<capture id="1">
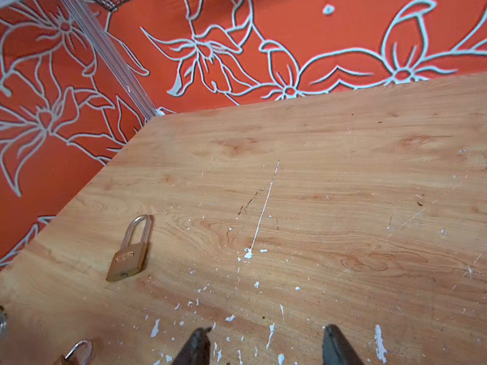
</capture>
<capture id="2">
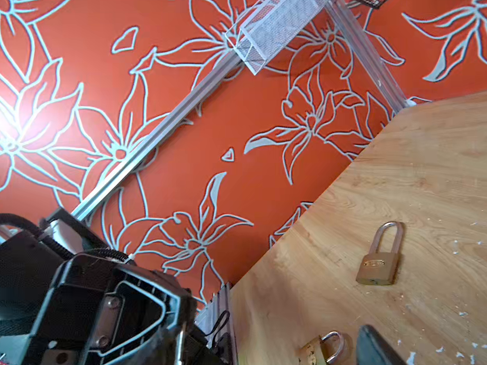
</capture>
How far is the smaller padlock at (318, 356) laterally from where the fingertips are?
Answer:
right: 7.4 cm
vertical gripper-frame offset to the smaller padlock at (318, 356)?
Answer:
down: 26.3 cm
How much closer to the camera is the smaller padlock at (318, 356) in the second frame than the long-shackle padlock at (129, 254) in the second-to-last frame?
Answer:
5.8 cm
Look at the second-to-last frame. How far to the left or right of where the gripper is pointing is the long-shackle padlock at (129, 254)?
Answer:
left: 21.0 cm
